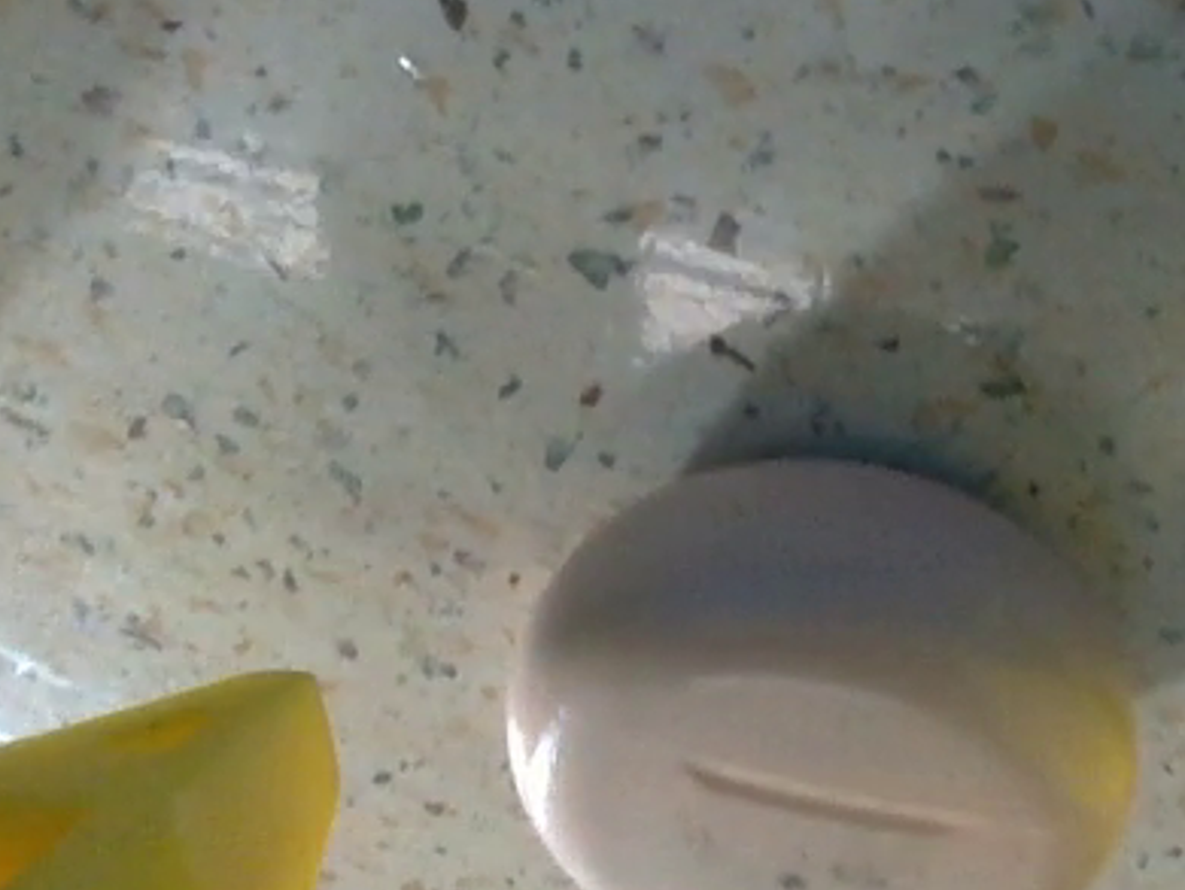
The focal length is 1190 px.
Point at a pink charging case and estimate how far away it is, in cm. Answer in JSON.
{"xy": [824, 715], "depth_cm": 8.1}
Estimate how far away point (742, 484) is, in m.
0.088
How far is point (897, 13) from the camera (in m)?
0.077
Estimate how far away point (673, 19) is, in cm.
7.9
